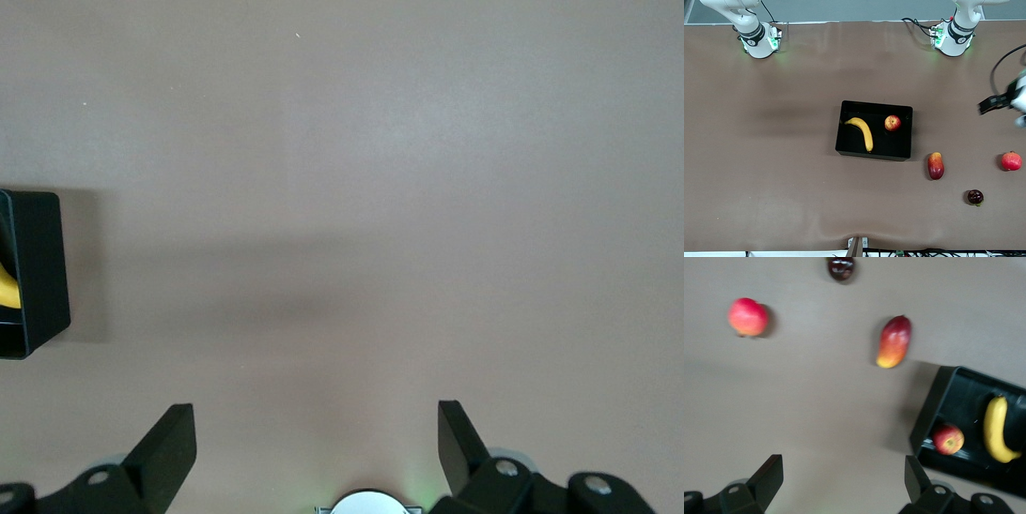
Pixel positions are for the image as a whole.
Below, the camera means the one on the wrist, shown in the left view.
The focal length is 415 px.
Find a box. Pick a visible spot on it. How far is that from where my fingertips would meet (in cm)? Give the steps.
Where the fingertips would meet: pixel (317, 409), depth ≈ 16.4 cm
Box: pixel (38, 268), depth ≈ 60.0 cm
Forward = object depth - fingertip depth = 60.0 - 16.4 = 43.6 cm
Right of the fingertips ≈ -43.9 cm
Down from the fingertips ≈ -4.6 cm
Total distance = √(forward² + right² + down²) = √(43.6² + (-43.9)² + (-4.6)²) = 62.0 cm
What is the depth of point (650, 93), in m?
0.567
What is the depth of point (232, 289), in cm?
66.4
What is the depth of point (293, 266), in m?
0.650
